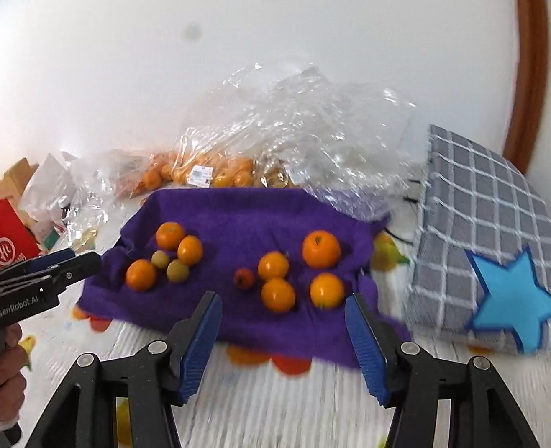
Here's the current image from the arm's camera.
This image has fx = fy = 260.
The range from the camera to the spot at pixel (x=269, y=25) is 35.7 cm.
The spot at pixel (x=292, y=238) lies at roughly 32.8 cm from the camera.
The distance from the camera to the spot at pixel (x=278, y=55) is 39.4 cm.
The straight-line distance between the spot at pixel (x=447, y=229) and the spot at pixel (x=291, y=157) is 24.2 cm.
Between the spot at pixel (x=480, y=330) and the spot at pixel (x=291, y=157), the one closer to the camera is the spot at pixel (x=480, y=330).
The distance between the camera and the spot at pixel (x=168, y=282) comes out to 29.5 cm.
